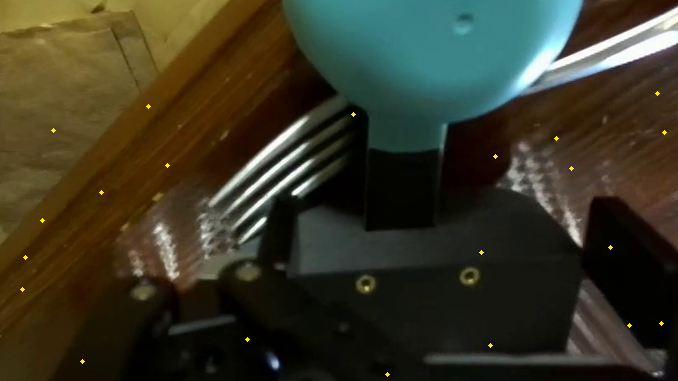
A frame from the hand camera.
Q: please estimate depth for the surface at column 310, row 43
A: 0.141m
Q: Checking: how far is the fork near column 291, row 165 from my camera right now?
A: 0.178m
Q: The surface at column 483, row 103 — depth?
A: 0.140m
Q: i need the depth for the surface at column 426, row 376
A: 0.084m
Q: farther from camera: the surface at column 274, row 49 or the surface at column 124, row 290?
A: The surface at column 274, row 49
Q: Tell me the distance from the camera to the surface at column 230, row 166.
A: 0.192m
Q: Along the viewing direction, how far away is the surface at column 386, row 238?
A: 0.182m
